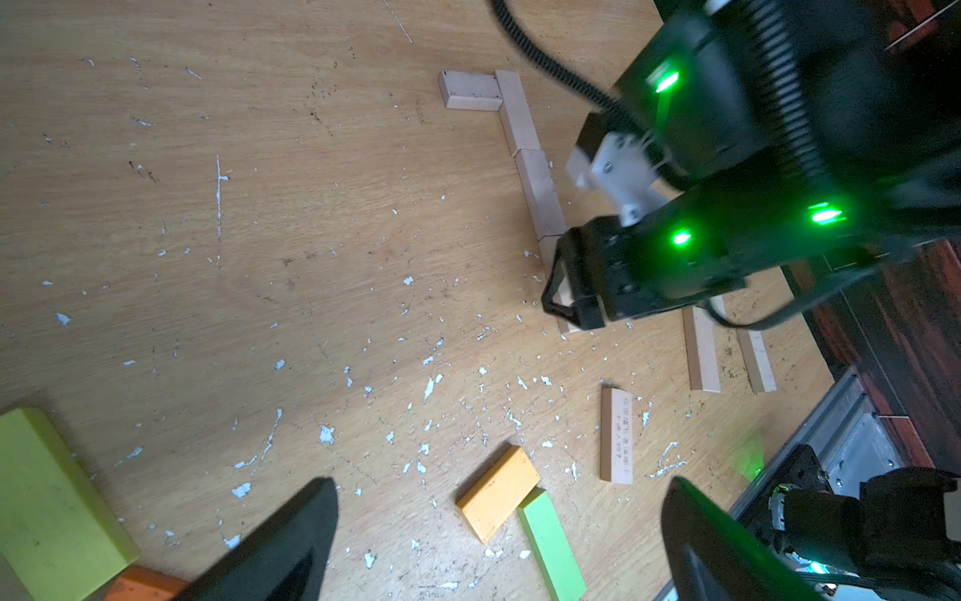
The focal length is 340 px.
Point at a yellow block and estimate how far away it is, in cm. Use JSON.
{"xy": [492, 499], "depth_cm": 24.1}
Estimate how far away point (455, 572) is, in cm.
23.3
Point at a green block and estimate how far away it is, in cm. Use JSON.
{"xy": [538, 516], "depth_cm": 25.4}
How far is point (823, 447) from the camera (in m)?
0.440
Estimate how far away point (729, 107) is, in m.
0.122
